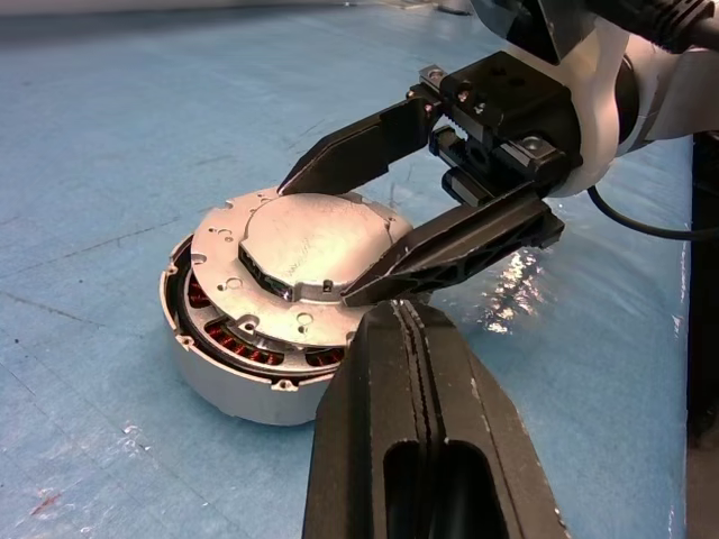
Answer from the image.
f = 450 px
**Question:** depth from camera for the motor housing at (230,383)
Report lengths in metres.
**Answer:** ~0.14 m

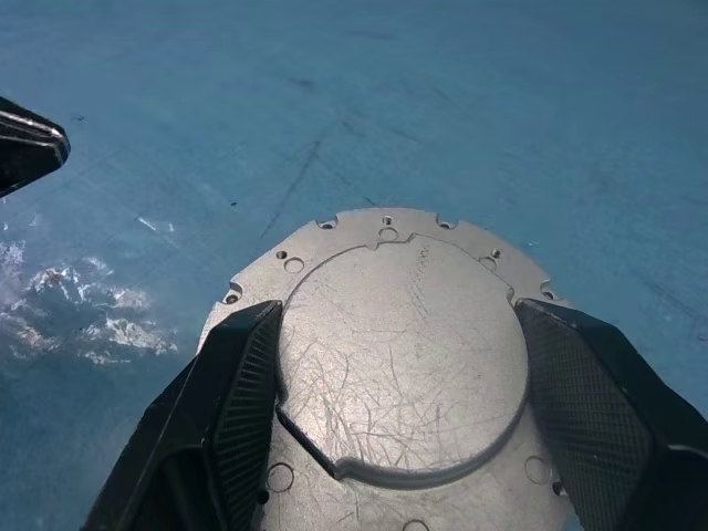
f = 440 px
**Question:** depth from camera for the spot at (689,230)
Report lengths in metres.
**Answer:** ~0.17 m

